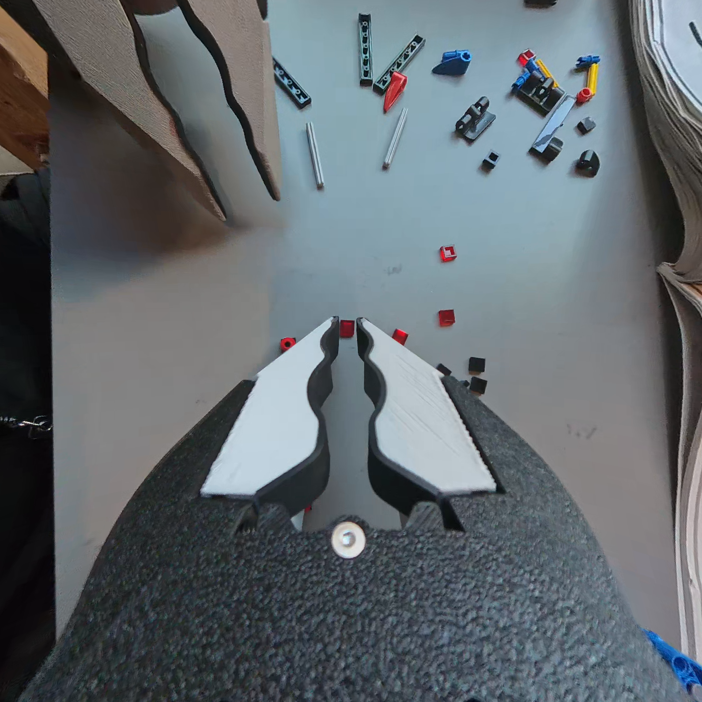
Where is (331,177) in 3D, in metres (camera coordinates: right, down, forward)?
(-0.012, -0.103, 0.175)

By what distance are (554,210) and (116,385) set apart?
27.1cm

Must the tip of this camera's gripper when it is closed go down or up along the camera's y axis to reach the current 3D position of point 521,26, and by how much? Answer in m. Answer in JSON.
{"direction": "up", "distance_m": 0.204}

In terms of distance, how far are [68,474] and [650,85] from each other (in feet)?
1.308

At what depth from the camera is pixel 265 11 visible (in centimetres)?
11.1

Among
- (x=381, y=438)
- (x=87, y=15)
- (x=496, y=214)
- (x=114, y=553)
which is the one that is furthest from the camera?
(x=496, y=214)

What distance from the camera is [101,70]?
104 mm

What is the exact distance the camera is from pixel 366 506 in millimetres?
154

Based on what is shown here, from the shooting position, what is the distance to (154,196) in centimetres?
16.6

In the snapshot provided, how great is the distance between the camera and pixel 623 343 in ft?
0.573

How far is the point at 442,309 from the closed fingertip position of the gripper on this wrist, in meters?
0.057

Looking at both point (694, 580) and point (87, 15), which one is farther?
point (694, 580)

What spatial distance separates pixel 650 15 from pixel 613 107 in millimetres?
53

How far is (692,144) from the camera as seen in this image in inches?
6.37

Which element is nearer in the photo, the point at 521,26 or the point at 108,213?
the point at 108,213

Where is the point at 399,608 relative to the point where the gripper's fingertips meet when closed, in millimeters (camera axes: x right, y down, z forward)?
(8, 52, -109)

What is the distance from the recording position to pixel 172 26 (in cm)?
17.9

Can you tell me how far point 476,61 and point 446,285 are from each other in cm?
15.3

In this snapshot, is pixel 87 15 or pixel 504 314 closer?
pixel 87 15

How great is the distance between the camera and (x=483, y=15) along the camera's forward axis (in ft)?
0.645

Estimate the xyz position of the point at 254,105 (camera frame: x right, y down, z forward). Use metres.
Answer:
(-0.040, -0.103, 0.124)

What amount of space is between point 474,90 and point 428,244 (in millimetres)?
110

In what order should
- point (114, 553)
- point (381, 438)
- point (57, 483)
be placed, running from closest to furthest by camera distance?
point (114, 553) < point (381, 438) < point (57, 483)

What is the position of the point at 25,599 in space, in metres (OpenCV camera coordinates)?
(-0.181, 0.138, 0.164)

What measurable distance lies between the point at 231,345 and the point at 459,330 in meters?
0.127

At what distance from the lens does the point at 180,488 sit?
0.209 ft

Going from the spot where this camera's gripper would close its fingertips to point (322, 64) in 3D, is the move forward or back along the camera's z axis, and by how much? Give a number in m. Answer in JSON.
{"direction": "forward", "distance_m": 0.031}
